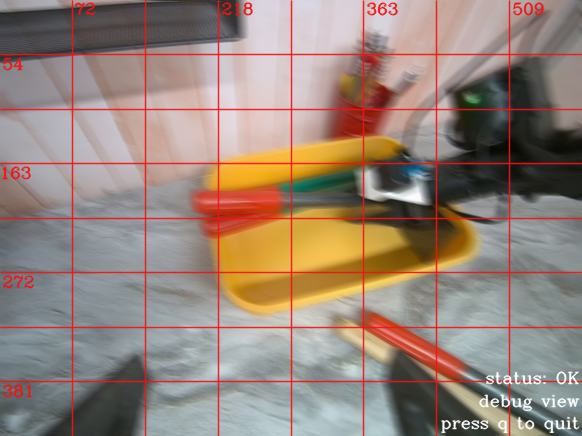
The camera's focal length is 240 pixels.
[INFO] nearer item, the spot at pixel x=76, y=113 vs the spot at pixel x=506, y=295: The spot at pixel x=76, y=113.
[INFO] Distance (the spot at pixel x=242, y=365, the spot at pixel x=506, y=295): 15.3 inches.
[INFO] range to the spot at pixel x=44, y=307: 11.8 inches.
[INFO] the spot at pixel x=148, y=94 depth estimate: 14.2 inches.
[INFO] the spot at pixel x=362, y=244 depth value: 16.0 inches.
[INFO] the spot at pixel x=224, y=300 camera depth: 13.2 inches.
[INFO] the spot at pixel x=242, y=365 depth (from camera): 11.5 inches.
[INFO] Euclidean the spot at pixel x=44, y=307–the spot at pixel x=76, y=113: 10.4 inches.
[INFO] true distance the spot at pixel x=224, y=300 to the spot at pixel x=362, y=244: 9.0 inches.
